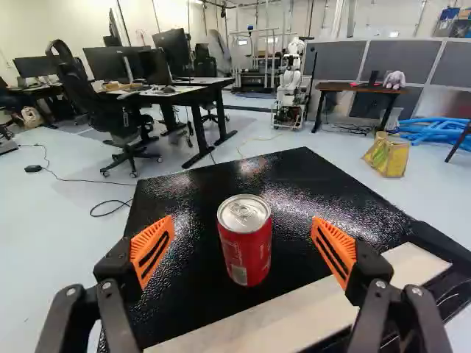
Query: Before I do anything, I need to know how wide the can near (247, 254) is.
A: 0.05 m
B: 0.02 m
C: 0.03 m
Result: A
Query: What's the as-the-crow-flies distance from the can near (247, 254) to the glossy black sheet near (199, 295)?
A: 0.32 m
B: 0.17 m
C: 0.60 m
D: 0.09 m
Result: D
Query: Which is further into the scene, the can near (247, 254) or the desk near (180, 93)?
A: the can
B: the desk
Result: B
